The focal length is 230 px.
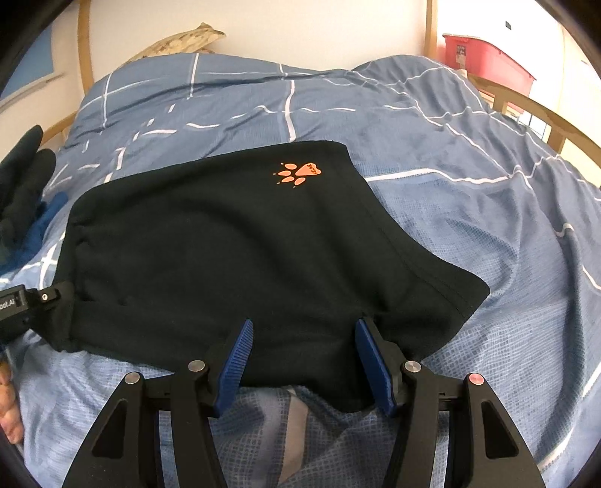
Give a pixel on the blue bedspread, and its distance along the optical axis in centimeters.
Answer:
(470,233), 15.0 centimeters

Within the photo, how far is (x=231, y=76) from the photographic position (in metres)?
0.595

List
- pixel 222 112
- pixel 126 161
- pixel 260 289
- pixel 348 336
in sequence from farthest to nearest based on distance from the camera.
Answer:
pixel 222 112, pixel 126 161, pixel 260 289, pixel 348 336

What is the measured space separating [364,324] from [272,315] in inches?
1.83

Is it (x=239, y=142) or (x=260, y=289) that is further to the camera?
(x=239, y=142)

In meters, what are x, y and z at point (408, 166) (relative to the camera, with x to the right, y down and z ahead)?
(0.122, -0.107, 0.235)

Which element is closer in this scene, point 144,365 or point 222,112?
point 144,365

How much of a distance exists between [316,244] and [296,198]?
51 millimetres

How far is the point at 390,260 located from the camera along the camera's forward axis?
132mm

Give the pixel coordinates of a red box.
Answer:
(485, 56)

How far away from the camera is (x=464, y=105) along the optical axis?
430mm

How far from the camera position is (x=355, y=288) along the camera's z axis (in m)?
0.125

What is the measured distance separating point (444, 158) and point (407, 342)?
11.12 inches

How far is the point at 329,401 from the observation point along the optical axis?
85 millimetres

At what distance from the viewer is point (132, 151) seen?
0.299m

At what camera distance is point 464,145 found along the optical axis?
0.949 ft

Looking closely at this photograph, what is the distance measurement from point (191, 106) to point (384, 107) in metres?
0.437

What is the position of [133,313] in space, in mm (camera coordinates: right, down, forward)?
(-107, 34, 114)

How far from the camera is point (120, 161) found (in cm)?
28.7
